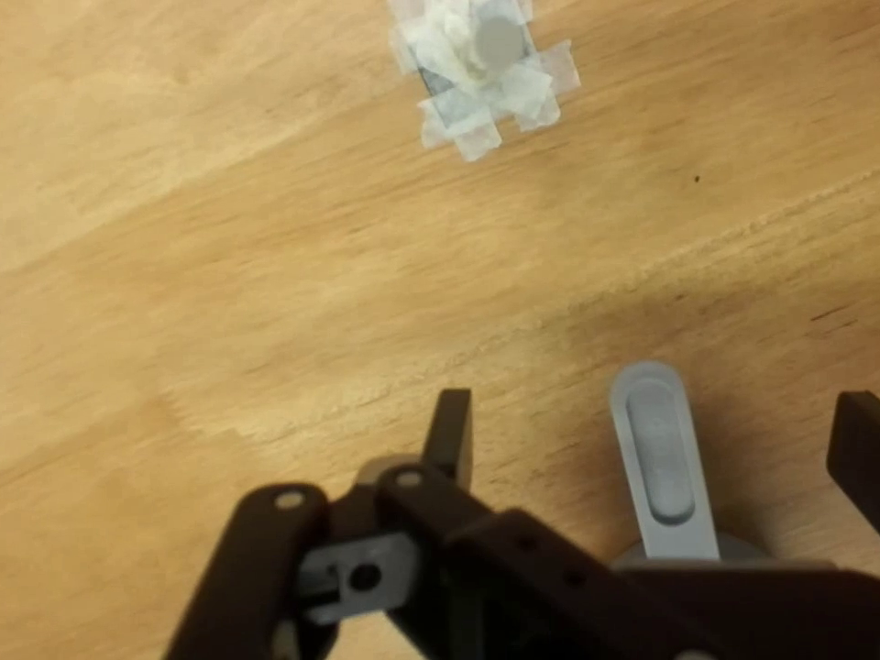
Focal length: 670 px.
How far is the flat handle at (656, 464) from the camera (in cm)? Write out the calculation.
Real span ≈ 1.9 cm
Endpoints: (625, 472), (699, 455)
Span in pixels = sqrt((699 - 625)^2 + (472 - 455)^2) = 76 px
Depth = focal length * real span / span in pixels = 670 * 1.9 / 76 = 16.8 cm
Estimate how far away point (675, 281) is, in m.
0.212
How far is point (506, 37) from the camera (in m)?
0.185
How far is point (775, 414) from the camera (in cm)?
22.9
